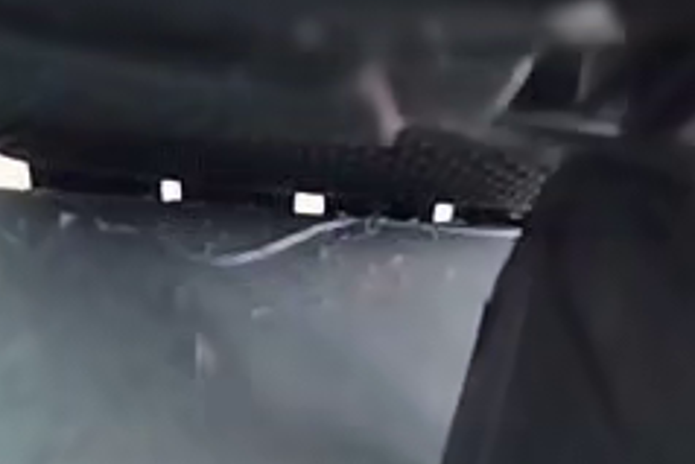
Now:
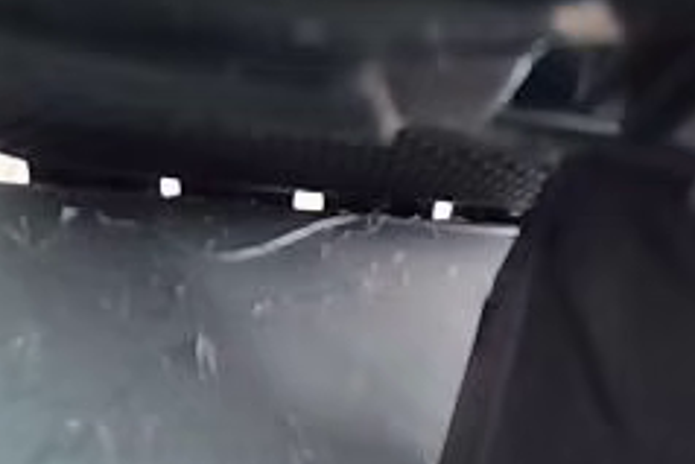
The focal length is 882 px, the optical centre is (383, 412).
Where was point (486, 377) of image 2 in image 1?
on the gripper
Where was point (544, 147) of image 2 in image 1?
on the gripper
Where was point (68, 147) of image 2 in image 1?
on the gripper
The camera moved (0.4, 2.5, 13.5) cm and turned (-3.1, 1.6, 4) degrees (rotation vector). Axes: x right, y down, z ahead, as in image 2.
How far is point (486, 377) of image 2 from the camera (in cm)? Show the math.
Match in image 1: it moves with the camera, so can't triangulate
Depth ~ 6.8 cm
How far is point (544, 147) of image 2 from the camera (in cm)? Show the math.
Match in image 1: it moves with the camera, so can't triangulate
Depth ~ 6.6 cm
